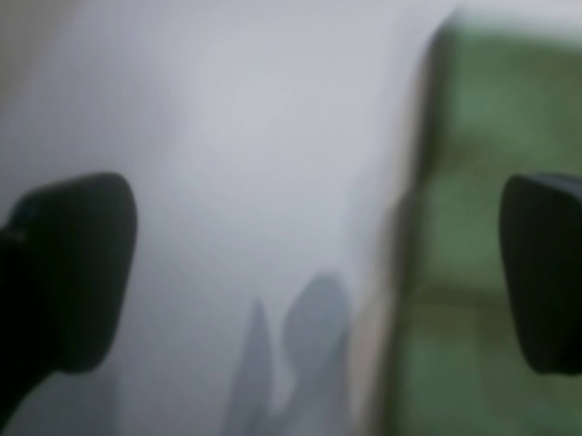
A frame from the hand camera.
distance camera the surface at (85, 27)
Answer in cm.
The depth is 23 cm.
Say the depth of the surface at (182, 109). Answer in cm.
Its depth is about 22 cm.
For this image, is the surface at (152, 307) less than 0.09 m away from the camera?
No
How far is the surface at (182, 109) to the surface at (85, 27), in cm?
Close to 6 cm.
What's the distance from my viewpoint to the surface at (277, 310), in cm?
The camera is 21 cm from the surface at (277, 310).
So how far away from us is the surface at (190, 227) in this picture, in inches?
The depth is 9 in.
